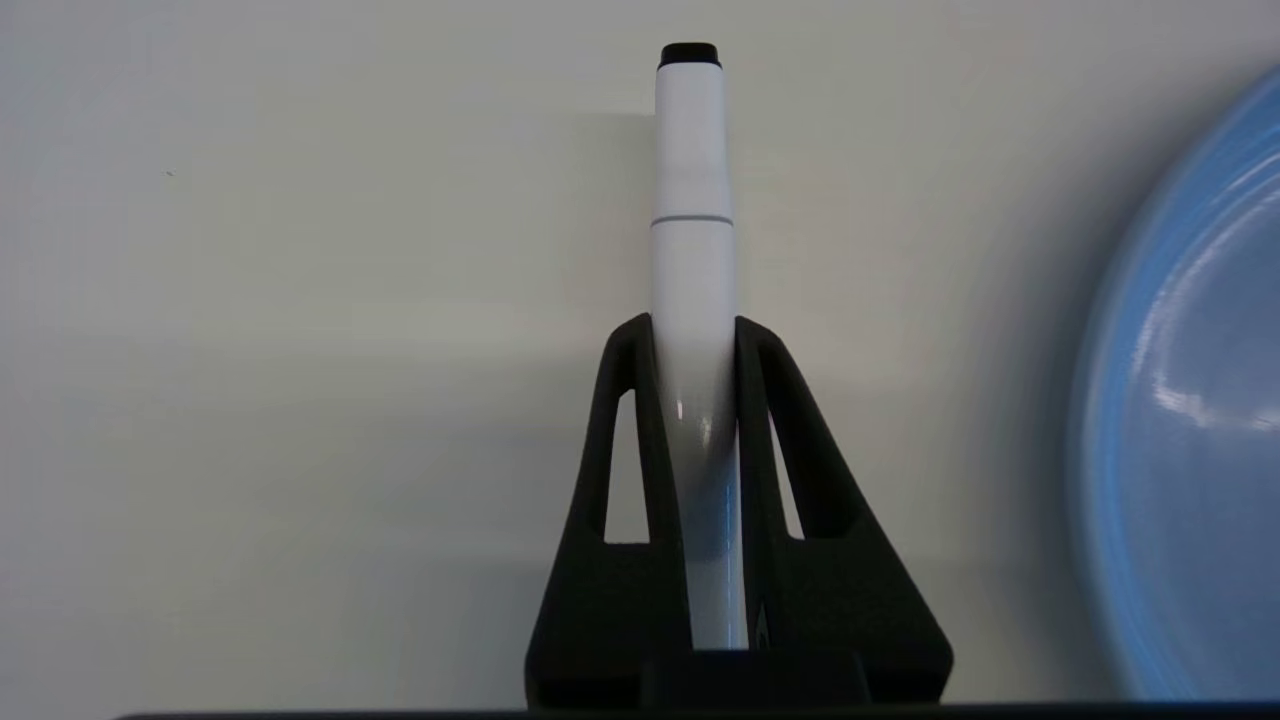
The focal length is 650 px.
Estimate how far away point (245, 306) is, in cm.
15.4
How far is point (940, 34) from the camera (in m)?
0.156
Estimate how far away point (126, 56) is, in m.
0.161
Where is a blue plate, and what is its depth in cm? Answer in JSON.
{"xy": [1175, 413], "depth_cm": 14.2}
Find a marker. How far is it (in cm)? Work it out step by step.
Position in the image: (695, 293)
Edges: (656, 347), (733, 344)
Span in the image = √((733 - 656)² + (347 - 344)²) = 77 px
Real span ≈ 1.3 cm
Depth = focal length · real span / span in the image = 650 · 1.3 / 77 = 11.0 cm
